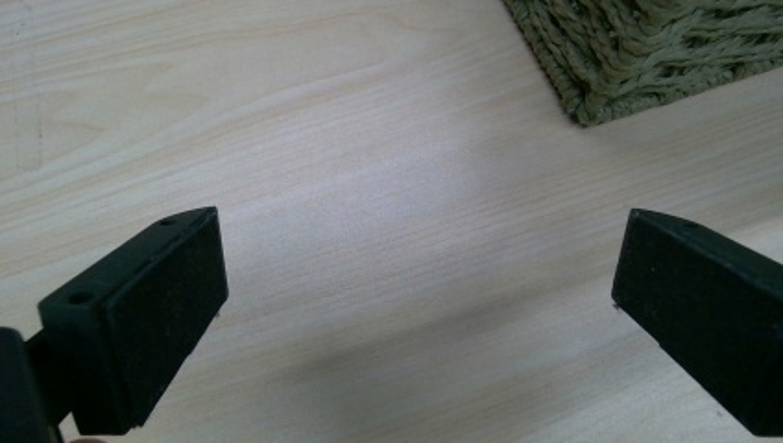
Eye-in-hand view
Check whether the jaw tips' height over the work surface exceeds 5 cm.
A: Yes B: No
B

